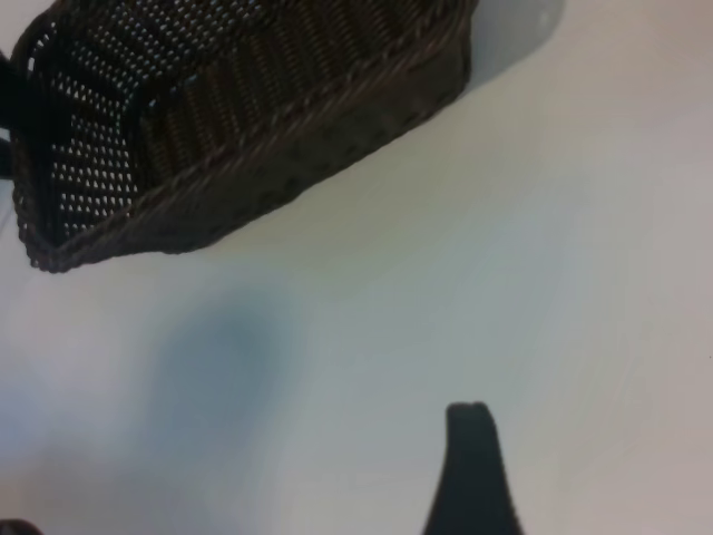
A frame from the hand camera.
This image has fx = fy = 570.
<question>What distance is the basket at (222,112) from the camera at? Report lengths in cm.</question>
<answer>Roughly 49.3 centimeters from the viewpoint.</answer>
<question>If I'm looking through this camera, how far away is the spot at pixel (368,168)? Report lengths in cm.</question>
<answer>The spot at pixel (368,168) sits about 42.4 centimeters away.</answer>
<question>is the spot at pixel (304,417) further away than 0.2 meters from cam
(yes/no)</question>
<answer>Yes.</answer>
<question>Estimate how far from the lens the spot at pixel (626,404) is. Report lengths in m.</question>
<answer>The depth is 0.297 meters.</answer>
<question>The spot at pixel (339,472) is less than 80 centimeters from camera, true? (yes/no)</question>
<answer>Yes.</answer>
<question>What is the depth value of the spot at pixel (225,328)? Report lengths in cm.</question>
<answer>Looks like 43.0 centimeters.</answer>
